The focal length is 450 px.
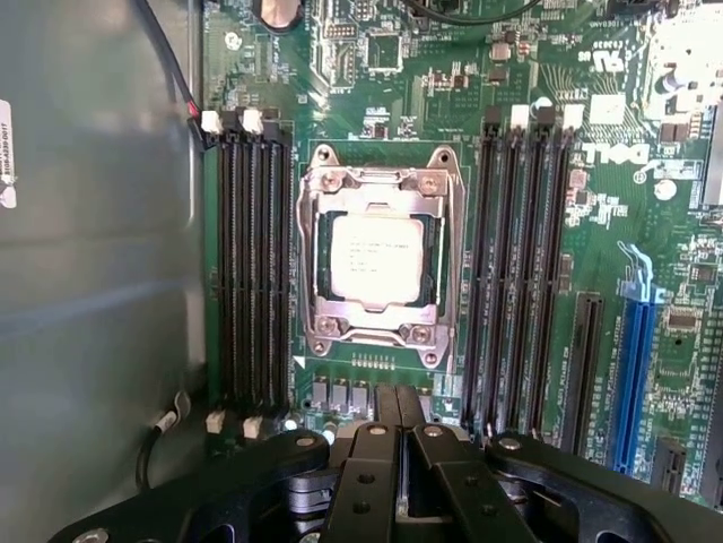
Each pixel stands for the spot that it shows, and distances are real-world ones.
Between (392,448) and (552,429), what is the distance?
0.142 metres

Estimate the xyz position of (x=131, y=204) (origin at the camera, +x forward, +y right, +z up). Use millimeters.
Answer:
(181, -94, 30)

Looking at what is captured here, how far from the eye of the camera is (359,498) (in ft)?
0.260

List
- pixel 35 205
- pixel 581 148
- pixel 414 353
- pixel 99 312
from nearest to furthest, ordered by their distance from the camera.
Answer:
pixel 35 205 < pixel 99 312 < pixel 581 148 < pixel 414 353

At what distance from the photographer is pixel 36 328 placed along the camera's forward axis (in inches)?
5.63

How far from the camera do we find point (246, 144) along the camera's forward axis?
21.2cm

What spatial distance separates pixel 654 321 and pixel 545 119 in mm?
97

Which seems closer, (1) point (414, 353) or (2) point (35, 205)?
(2) point (35, 205)

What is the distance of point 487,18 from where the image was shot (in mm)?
190

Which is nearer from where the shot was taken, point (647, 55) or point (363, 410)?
point (647, 55)

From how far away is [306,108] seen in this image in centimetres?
21.2

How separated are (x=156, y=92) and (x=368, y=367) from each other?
6.26 inches

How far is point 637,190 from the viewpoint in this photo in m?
0.189

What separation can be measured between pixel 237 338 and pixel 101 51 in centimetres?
14.0

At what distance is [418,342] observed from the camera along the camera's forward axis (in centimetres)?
21.2

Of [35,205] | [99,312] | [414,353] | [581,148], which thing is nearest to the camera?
[35,205]

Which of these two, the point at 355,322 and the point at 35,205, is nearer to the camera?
the point at 35,205

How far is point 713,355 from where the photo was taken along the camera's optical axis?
19.3cm

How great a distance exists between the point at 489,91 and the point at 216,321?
176 mm

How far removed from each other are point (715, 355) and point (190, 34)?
0.282 m

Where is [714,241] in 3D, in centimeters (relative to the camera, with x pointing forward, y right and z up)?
(18.6, 15.0, 1.5)

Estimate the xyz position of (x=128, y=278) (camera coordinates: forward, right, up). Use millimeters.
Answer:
(183, -96, -1)

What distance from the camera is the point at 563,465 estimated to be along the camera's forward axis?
94 mm
